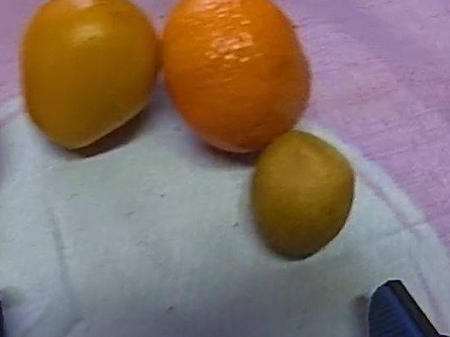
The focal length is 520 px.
With an aperture of 0.6 in, is the gripper wide enough for the yellow-orange fruit at x=88, y=64?
=> nope
In the camera view, which way is the yellow-orange fruit at x=88, y=64 from the small yellow-green fruit at x=301, y=194: left or right?
=> left
In the robot's view, is the small yellow-green fruit at x=301, y=194 narrower than 2 in?
=> yep
For moving the yellow-orange fruit at x=88, y=64 to the small yellow-green fruit at x=301, y=194, state the direction in the image: up or down.
=> down
